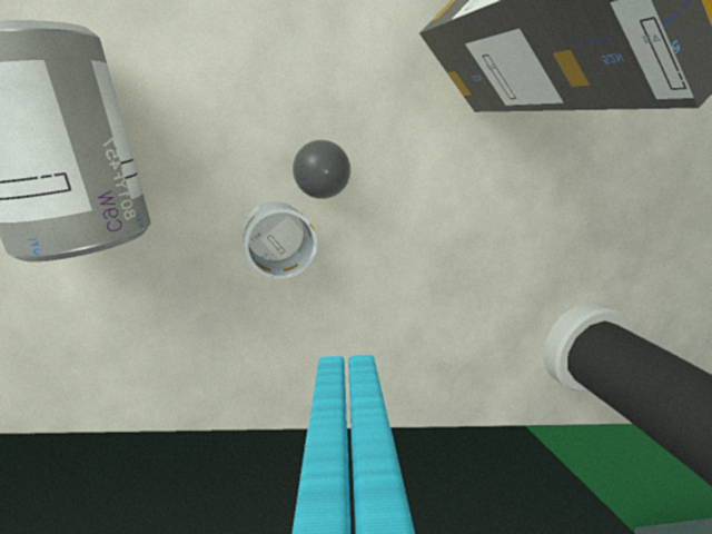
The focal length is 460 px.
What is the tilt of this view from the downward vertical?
around 25°

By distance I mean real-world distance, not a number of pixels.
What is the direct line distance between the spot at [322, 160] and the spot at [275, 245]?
around 7.8 cm

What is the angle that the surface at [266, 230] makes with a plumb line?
around 90°

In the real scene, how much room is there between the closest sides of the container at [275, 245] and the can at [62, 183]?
around 5.6 cm

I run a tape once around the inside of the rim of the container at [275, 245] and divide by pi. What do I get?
around 4.3 cm

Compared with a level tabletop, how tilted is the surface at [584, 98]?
around 90°

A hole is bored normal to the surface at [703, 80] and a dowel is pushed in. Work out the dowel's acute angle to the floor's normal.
around 0°

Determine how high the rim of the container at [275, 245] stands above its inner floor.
around 3.3 cm

